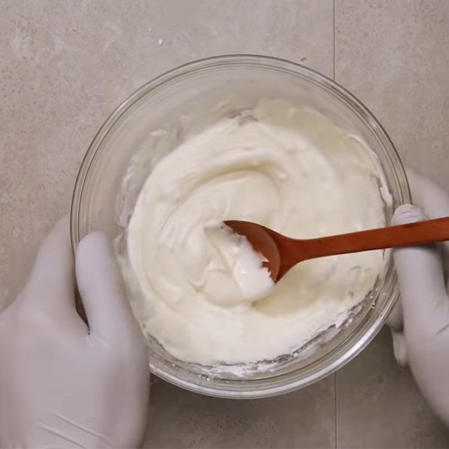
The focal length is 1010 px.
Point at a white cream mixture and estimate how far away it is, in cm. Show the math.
Location: (224, 267)
Edges: (161, 342), (343, 131)
Apparent size = sqrt((343 - 161)^2 + (342 - 131)^2) = 279 px
Real size: about 17.7 cm
Depth = focal length * real size / apparent size = 1010 * 17.7 / 279 = 64.1 cm
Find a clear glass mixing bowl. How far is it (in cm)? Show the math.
Location: (191, 114)
Edges: (169, 72), (320, 378)
Apparent size = sqrt((320 - 169)^2 + (378 - 72)^2) = 341 px
Real size: about 21.3 cm
Depth = focal length * real size / apparent size = 1010 * 21.3 / 341 = 63.1 cm
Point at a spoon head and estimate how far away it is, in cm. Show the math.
Location: (259, 243)
Edges: (239, 220), (279, 267)
Apparent size = sqrt((279 - 239)^2 + (267 - 220)^2) = 62 px
Real size: about 3.8 cm
Depth = focal length * real size / apparent size = 1010 * 3.8 / 62 = 61.9 cm
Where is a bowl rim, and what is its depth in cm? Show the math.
Location: (266, 65)
Edges: (202, 59), (311, 382)
Apparent size = sqrt((311 - 202)^2 + (382 - 59)^2) = 341 px
Real size: about 20.9 cm
Depth = focal length * real size / apparent size = 1010 * 20.9 / 341 = 61.9 cm
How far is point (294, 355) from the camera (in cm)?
63.6
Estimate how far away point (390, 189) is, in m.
0.63
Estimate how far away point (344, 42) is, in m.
0.68
